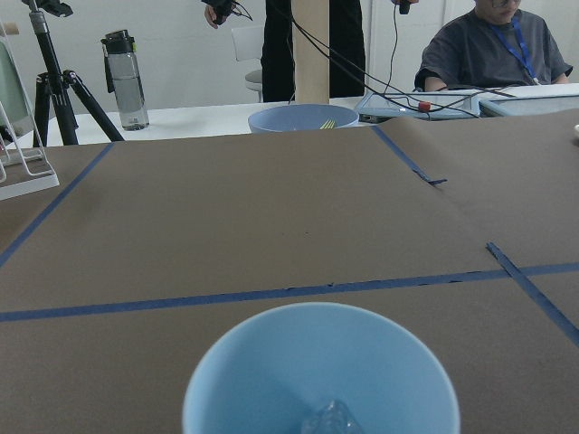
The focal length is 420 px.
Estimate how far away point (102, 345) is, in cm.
26.2
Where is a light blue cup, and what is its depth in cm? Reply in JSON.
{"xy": [300, 356], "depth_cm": 17.5}
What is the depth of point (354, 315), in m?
0.17
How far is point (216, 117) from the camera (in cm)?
114.5
